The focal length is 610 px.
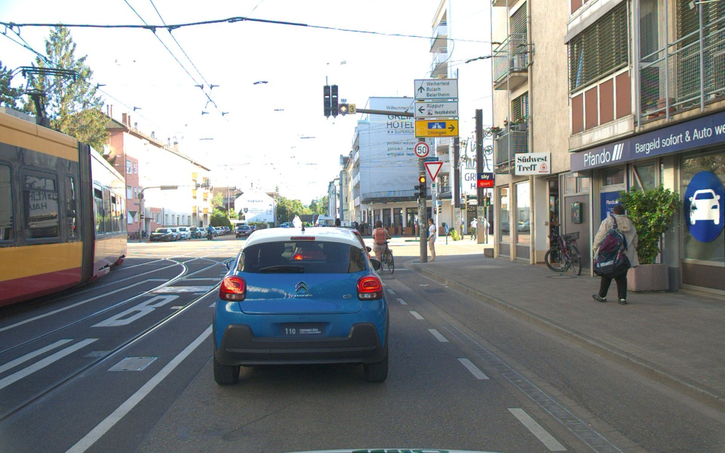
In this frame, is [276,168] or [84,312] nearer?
[84,312]

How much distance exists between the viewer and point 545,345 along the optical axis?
7.70m

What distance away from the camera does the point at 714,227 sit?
34.6 ft

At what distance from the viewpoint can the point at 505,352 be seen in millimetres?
7497

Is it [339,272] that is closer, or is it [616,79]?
[339,272]

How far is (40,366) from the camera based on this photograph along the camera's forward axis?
669 cm

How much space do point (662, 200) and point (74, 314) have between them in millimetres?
10787

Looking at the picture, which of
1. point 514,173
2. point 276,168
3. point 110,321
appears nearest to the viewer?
point 110,321

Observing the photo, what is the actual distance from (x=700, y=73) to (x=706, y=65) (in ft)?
0.75

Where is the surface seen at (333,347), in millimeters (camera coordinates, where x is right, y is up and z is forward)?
(-312, -1069, 5506)

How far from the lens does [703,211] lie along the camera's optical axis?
10858mm

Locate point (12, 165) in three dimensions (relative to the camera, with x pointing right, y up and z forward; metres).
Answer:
(-5.80, 0.88, 9.92)

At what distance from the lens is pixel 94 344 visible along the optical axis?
26.2 ft

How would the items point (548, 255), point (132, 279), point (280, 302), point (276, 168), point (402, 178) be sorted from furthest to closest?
1. point (402, 178)
2. point (276, 168)
3. point (132, 279)
4. point (548, 255)
5. point (280, 302)

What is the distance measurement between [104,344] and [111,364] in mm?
1297

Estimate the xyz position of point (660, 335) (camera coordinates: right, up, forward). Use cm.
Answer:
(364, -133, 761)

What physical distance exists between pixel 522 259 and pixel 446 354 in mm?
13772

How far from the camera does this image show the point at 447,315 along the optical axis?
1062 centimetres

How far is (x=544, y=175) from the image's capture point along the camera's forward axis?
18347 mm

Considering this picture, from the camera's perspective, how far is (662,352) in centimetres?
665

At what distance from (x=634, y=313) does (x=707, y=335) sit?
63.0 inches

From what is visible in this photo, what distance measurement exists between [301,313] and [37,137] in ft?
26.6

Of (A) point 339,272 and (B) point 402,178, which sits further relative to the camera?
(B) point 402,178
